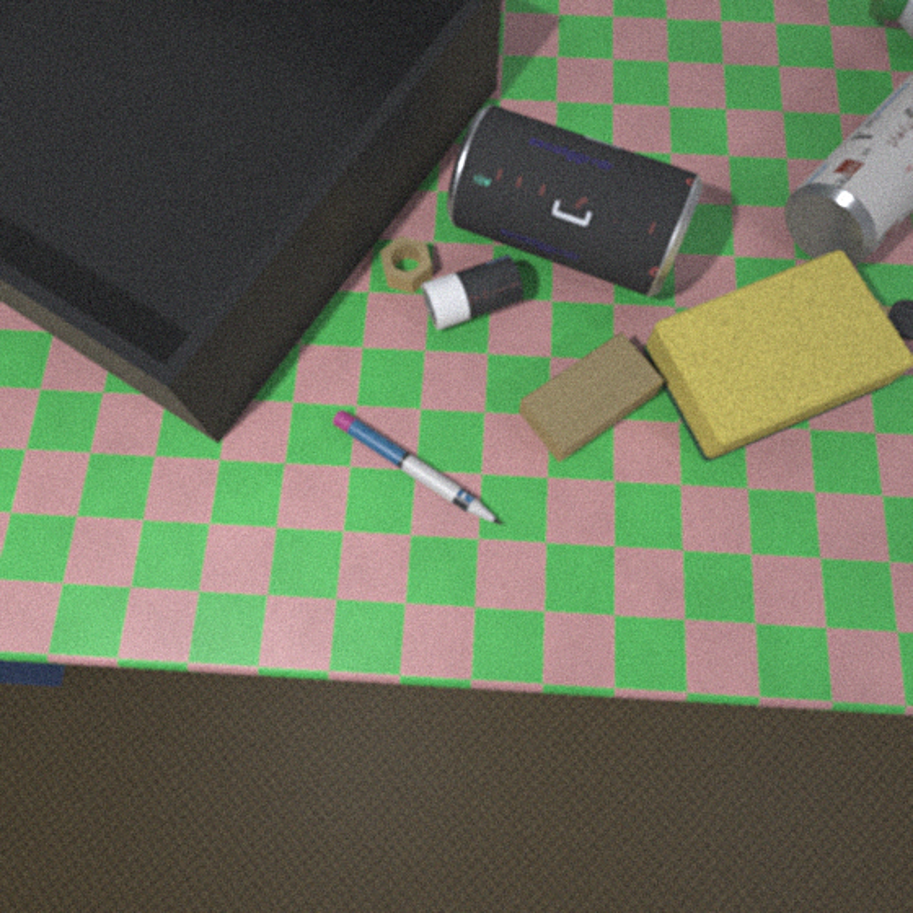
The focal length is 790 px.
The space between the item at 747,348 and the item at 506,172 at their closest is 17 mm.
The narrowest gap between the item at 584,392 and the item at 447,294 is 49 mm.
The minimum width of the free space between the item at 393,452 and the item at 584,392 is 45 mm.
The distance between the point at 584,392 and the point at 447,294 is 89 mm.
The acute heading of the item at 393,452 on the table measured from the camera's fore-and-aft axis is 55 degrees.
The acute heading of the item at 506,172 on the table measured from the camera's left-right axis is 23 degrees.
